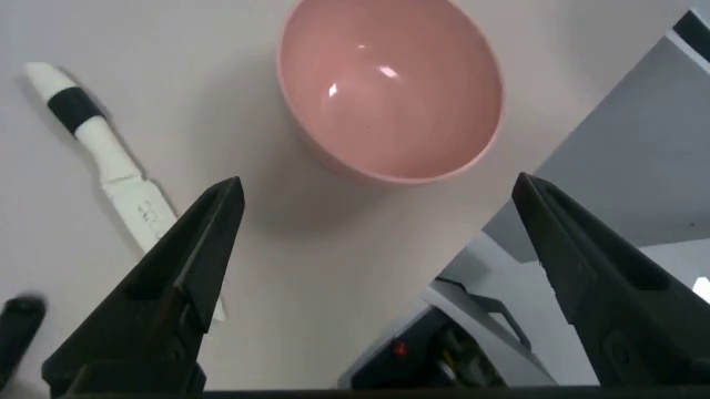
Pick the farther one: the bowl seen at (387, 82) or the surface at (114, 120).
bowl seen at (387, 82)

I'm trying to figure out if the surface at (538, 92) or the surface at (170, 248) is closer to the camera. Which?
surface at (170, 248)

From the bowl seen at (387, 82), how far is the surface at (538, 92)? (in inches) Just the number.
6.6

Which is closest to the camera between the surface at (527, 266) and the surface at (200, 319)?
surface at (200, 319)

